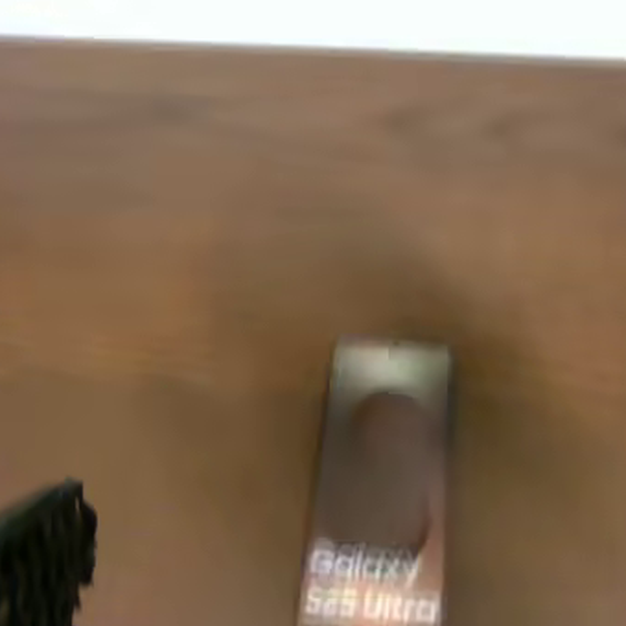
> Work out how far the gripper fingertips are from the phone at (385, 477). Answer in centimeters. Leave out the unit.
25.9
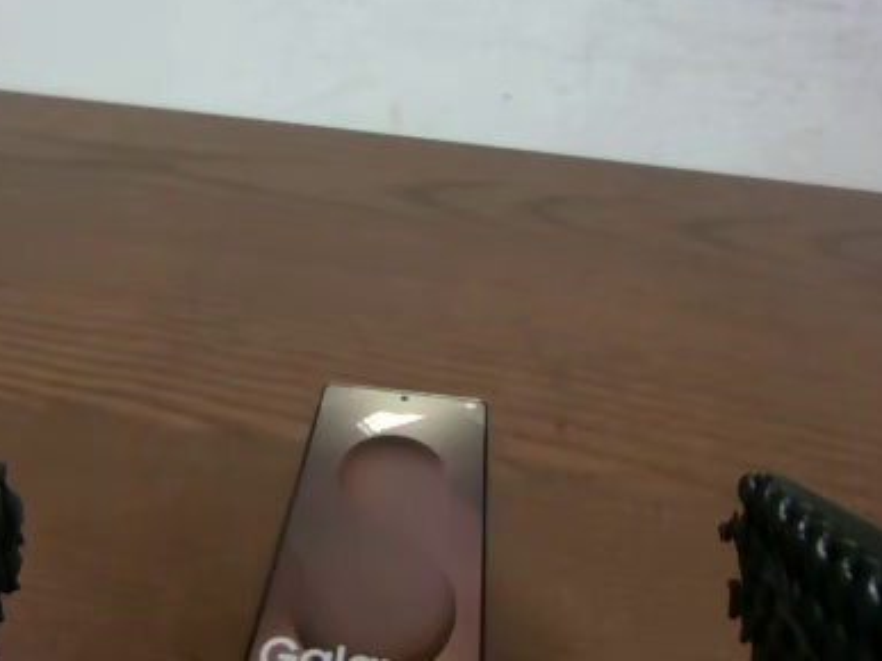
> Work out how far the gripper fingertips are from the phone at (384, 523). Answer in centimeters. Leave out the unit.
20.3
